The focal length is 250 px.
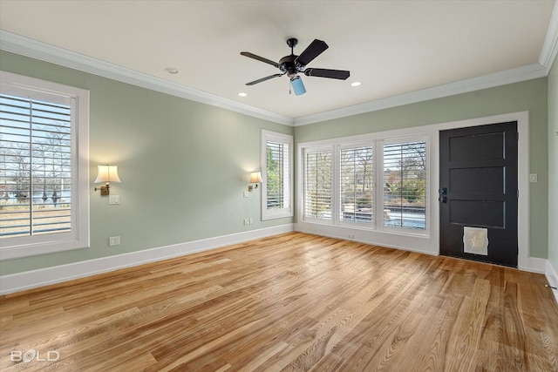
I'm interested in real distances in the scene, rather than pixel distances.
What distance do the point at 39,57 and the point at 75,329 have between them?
3159mm

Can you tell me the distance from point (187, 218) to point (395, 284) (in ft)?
11.2

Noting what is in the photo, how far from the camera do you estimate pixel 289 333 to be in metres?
2.12

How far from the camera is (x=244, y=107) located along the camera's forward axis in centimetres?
532

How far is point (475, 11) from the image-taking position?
2.42m

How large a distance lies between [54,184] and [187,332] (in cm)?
261

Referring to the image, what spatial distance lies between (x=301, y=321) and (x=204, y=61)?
338 cm

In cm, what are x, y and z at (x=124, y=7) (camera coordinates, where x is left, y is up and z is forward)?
(147, 170, 240)

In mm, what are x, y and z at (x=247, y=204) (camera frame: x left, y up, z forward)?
(687, -395, 5434)

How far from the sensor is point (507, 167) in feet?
12.3

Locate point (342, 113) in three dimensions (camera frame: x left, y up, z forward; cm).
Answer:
(-141, 161, 561)

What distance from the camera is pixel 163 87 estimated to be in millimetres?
4133

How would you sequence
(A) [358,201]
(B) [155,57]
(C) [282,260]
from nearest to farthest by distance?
(B) [155,57] → (C) [282,260] → (A) [358,201]

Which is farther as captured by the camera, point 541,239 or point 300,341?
point 541,239

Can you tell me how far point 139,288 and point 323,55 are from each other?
12.1 feet

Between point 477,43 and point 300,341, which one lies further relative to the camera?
point 477,43

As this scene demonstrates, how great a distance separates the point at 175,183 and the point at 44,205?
1.68 meters

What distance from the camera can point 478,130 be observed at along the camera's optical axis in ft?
13.2

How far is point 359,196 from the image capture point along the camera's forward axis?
5.39m

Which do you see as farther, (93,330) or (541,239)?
(541,239)

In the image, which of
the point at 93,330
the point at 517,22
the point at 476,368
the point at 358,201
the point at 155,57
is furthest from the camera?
the point at 358,201

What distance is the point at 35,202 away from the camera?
301 cm

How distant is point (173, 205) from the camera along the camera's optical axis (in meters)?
4.29
